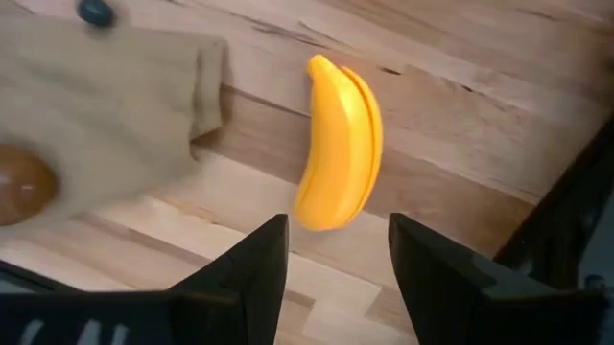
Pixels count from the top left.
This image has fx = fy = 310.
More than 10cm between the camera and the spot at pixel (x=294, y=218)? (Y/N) Y
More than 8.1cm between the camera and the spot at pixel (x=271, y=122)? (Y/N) Y
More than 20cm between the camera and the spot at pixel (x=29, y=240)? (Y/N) Y
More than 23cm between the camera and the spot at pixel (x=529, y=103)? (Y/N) N
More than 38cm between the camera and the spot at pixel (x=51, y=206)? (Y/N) N
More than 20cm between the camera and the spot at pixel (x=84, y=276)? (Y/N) Y
